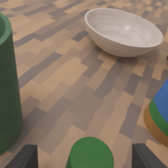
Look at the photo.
- estimated 3D distance, the bowl at pixel [122, 32] to point [130, 15]: 1.3 inches
- range point [154, 145] to point [15, 112]: 5.5 inches
- camera-to-point [92, 3] distance: 17.4 inches
